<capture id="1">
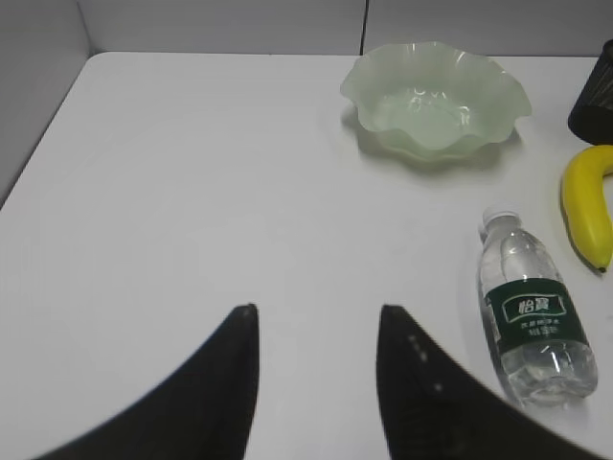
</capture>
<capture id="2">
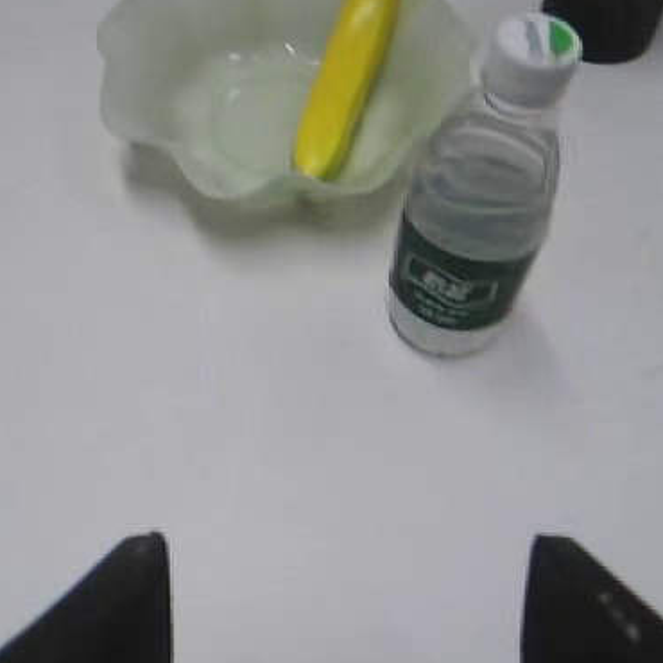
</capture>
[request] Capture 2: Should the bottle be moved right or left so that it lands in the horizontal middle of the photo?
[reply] Left.
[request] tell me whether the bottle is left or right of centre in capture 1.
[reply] Right.
